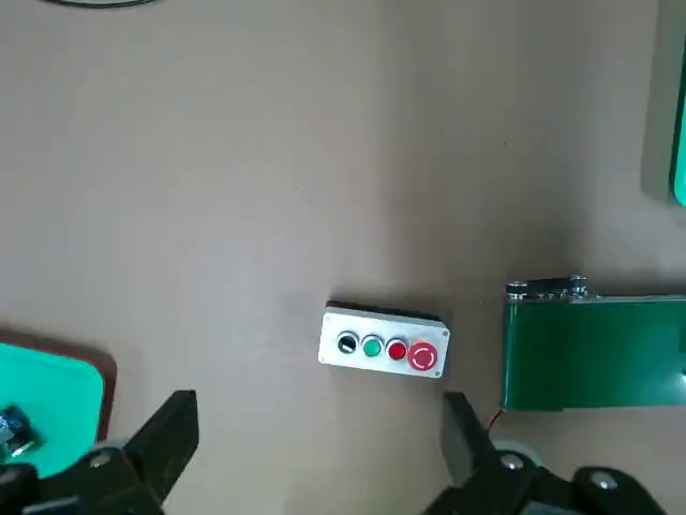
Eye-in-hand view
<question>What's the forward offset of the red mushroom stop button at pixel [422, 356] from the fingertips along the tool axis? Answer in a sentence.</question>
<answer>Counting only the direction the gripper points, the red mushroom stop button at pixel [422, 356] is ahead of the jaw tips by 374 millimetres.</answer>
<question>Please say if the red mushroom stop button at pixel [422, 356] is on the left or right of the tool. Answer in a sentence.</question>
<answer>The lateral correction needed for the red mushroom stop button at pixel [422, 356] is to the right.</answer>
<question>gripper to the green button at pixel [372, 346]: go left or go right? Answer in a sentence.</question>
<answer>Relative to the end effector, the green button at pixel [372, 346] falls on the right.</answer>
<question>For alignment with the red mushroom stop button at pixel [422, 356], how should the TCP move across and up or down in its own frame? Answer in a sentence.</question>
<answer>It's 103 millimetres right and 118 millimetres down in the gripper's frame.</answer>
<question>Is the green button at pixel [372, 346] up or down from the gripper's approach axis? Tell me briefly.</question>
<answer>The gripper should go down.</answer>
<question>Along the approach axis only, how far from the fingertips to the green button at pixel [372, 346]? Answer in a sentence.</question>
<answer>The remaining forward travel before the fingers are even with the green button at pixel [372, 346] is 382 millimetres.</answer>
